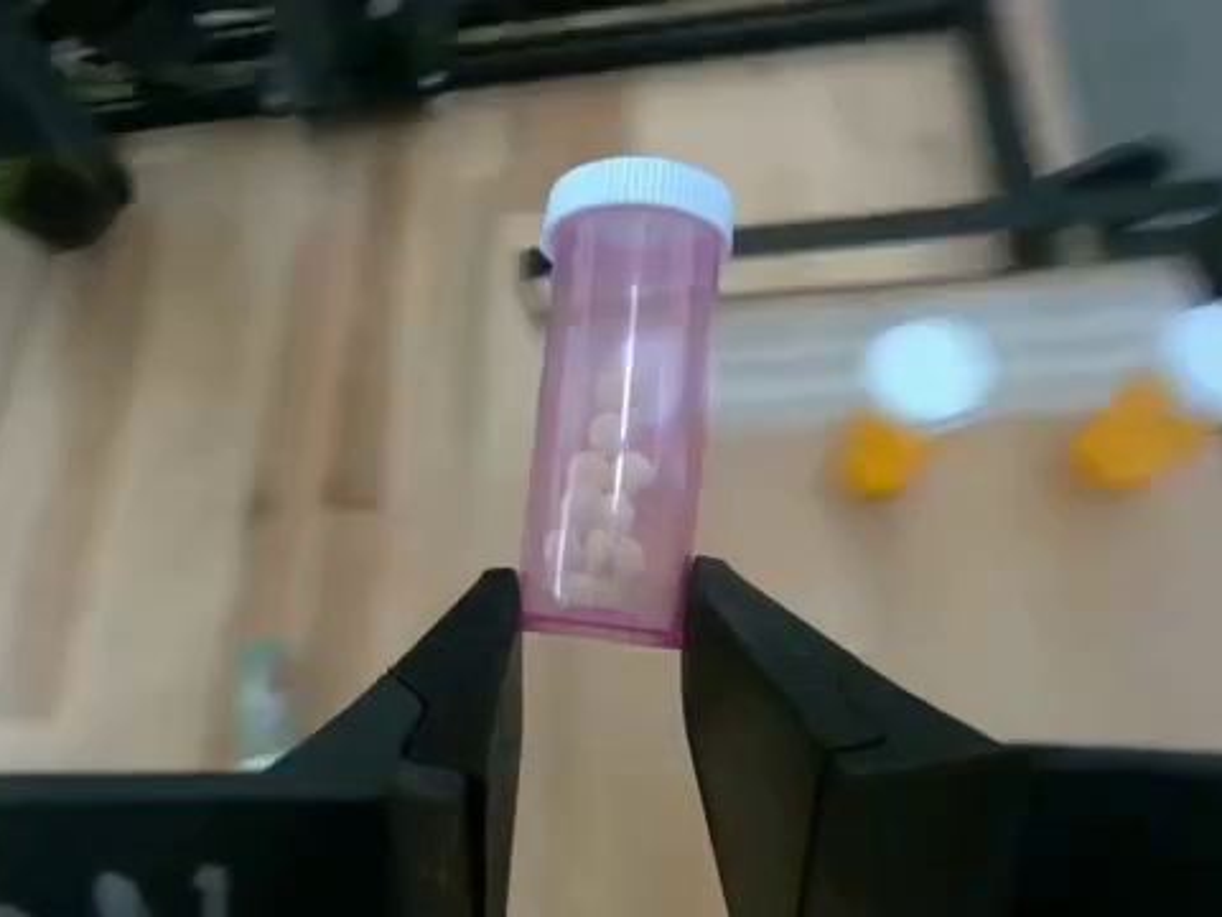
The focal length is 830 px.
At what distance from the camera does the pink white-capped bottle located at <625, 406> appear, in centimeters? 11
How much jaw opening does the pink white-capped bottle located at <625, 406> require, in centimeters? 2
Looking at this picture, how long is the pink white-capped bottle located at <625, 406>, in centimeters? 6
